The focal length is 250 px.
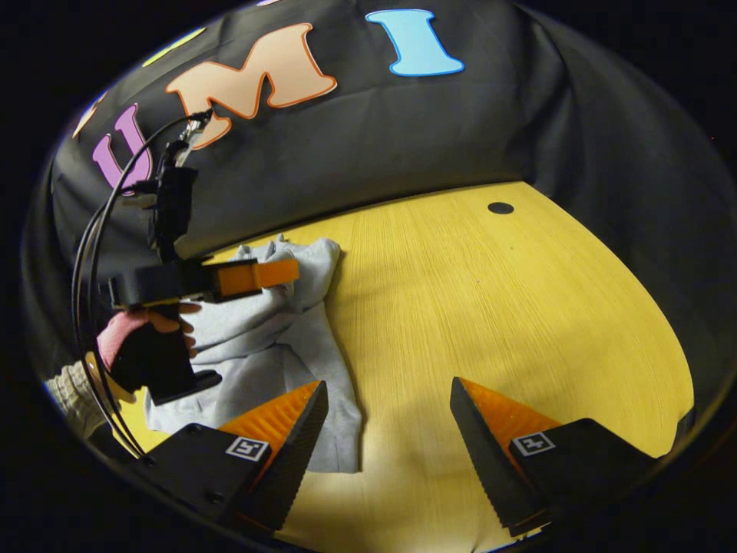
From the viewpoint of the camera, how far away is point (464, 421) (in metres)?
0.103

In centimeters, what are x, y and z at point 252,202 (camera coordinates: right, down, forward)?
(-28.3, -20.4, 52.9)

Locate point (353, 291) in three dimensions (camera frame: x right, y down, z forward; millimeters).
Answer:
(-22, 25, 358)

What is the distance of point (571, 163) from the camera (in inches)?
17.93

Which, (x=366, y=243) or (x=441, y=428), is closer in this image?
(x=441, y=428)

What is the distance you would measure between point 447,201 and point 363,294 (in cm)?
31.8

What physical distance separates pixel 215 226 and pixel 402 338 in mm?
584

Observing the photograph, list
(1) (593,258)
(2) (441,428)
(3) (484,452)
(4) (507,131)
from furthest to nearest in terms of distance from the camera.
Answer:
(4) (507,131), (1) (593,258), (2) (441,428), (3) (484,452)

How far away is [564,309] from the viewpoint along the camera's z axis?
0.233 meters

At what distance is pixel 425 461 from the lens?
0.522 feet

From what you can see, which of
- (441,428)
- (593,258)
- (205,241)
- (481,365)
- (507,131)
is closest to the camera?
(441,428)

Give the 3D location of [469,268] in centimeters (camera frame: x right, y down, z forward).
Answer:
(14.5, -1.4, 33.2)

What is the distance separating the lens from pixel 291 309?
0.317m

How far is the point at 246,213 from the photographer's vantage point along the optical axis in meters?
0.545

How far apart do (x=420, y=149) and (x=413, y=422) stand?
1.800 feet

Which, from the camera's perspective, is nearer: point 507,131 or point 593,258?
point 593,258

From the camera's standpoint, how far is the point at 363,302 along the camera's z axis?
1.102ft

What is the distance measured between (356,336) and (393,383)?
84 millimetres

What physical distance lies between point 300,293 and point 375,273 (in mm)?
118

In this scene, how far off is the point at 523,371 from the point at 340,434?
20.0 centimetres

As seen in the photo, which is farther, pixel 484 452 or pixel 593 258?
pixel 593 258

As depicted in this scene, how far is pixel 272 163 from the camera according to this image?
473mm

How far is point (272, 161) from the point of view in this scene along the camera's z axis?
0.470 meters
